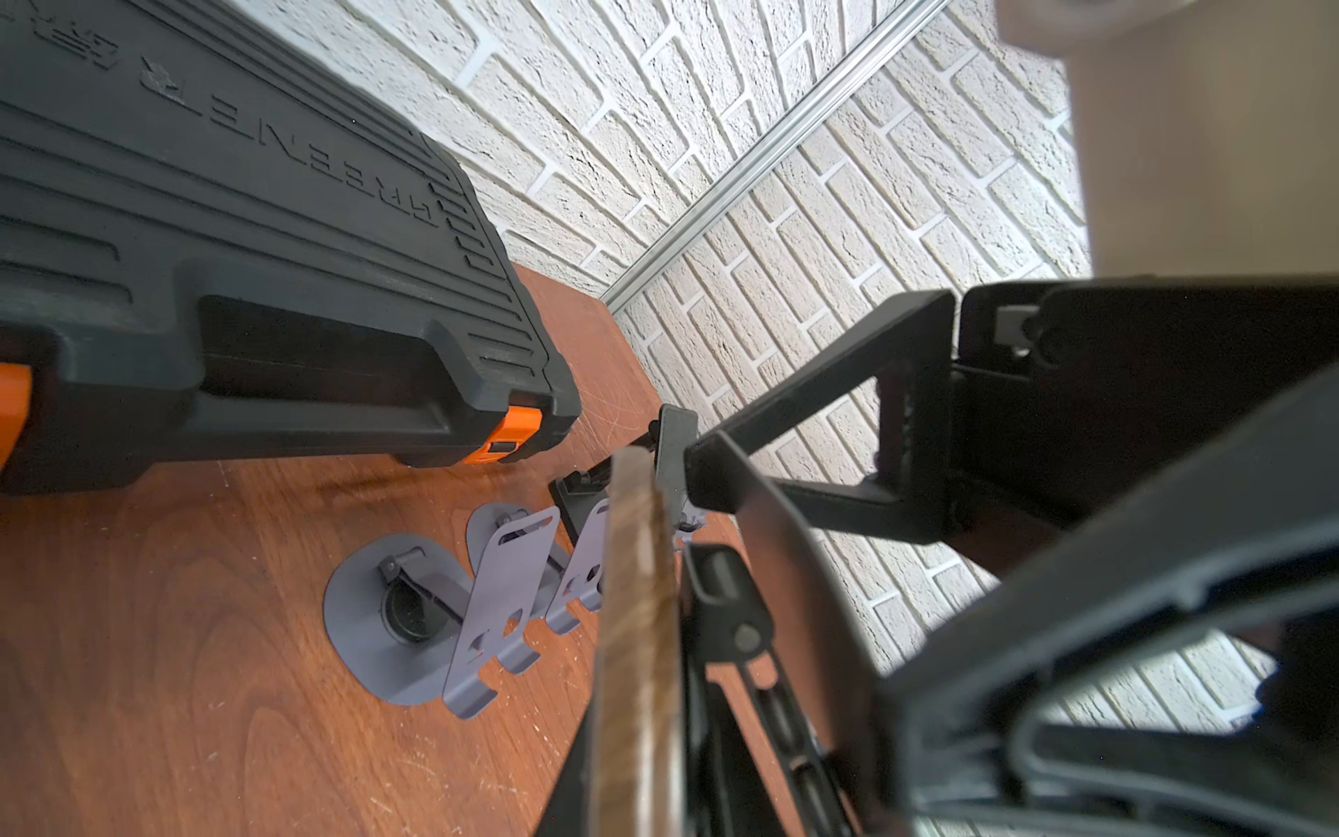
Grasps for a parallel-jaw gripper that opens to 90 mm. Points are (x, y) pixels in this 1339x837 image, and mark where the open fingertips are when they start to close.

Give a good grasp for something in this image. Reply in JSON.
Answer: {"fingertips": [[475, 504], [547, 650]]}

